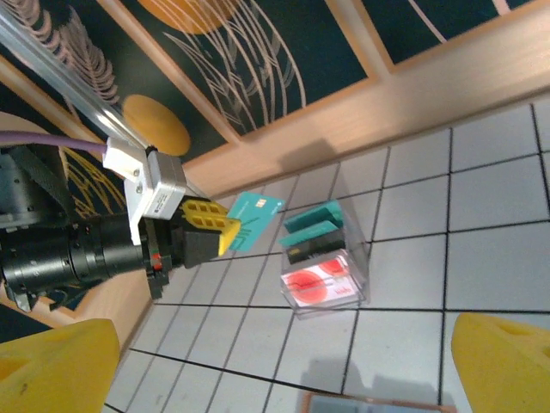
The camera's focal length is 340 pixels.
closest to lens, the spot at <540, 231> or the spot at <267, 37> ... the spot at <540, 231>
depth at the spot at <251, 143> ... 0.746m
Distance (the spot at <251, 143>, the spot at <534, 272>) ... 0.560m
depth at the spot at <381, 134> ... 0.612m
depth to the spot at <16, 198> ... 0.257m
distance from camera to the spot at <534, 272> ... 0.319m
